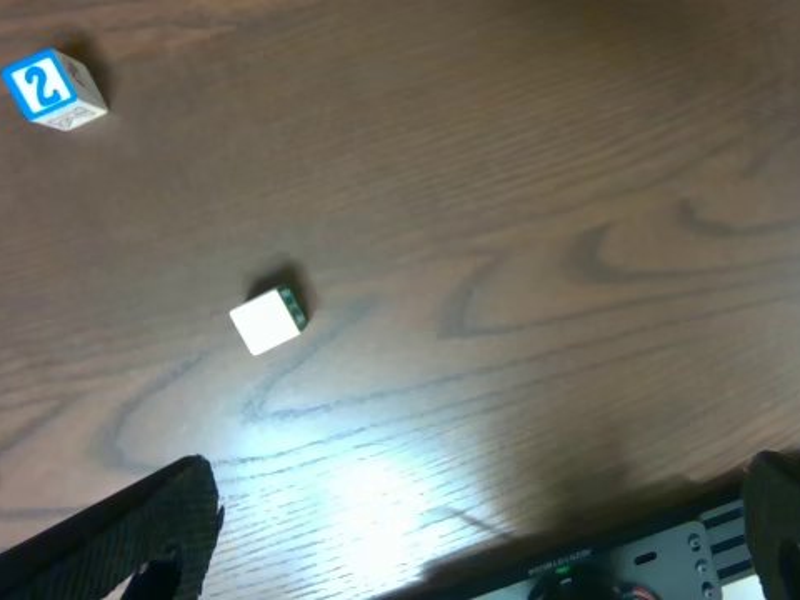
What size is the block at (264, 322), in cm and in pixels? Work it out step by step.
Real size ~ 3.6 cm
Opposite edges: (241, 334), (299, 305)
Size in the image = sqrt((299 - 241)**2 + (334 - 305)**2) = 65 px
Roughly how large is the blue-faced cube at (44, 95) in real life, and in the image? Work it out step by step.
Real size ~ 4.0 cm
Opposite edges: (20, 108), (89, 74)
Size in the image = sqrt((89 - 20)**2 + (108 - 74)**2) = 77 px
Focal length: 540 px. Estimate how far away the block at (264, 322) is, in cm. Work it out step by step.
Depth = focal length * real size / size in the image = 540 * 3.6 / 65 = 29.9 cm
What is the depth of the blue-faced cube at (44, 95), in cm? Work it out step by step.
Depth = focal length * real size / size in the image = 540 * 4.0 / 77 = 28.1 cm
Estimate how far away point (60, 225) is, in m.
0.323
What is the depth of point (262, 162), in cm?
33.0
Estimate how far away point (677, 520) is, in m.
0.363
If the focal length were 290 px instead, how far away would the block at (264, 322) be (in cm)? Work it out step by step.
Depth = focal length * real size / size in the image = 290 * 3.6 / 65 = 16.1 cm
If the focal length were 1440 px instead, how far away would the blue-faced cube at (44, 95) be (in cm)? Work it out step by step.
Depth = focal length * real size / size in the image = 1440 * 4.0 / 77 = 74.8 cm
